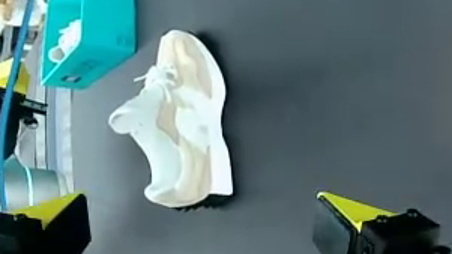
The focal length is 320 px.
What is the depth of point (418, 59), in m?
0.28
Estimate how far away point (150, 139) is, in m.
0.43
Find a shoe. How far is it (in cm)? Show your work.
Position in the image: (179, 120)
Edge pixels: (108, 124), (221, 116)
Apparent size = √((221 - 108)² + (124 - 116)²) = 113 px
Physical size ≈ 16.6 cm
Distance from the camera = focal length × physical size / apparent size = 320 × 16.6 / 113 = 47.0 cm
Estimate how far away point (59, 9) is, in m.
0.97
